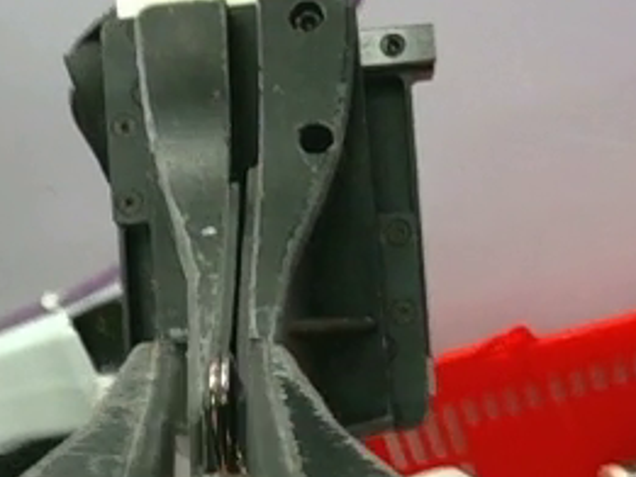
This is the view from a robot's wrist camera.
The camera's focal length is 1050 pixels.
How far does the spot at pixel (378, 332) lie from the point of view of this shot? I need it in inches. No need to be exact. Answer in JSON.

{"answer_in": 9}

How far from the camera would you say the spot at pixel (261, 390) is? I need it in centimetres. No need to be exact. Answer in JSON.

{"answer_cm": 13}

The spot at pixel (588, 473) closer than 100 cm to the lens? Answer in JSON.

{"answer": true}

